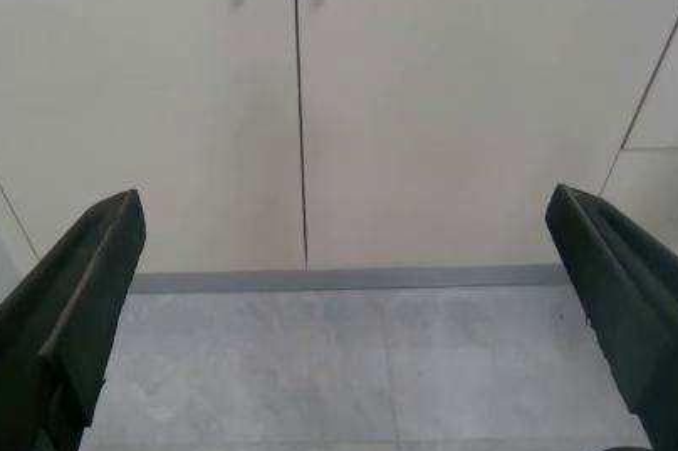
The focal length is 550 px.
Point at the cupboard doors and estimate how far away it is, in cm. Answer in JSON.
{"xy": [445, 74], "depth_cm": 64.9}
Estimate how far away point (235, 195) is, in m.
0.784
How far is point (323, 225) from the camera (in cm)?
82.7
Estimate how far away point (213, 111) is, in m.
0.684
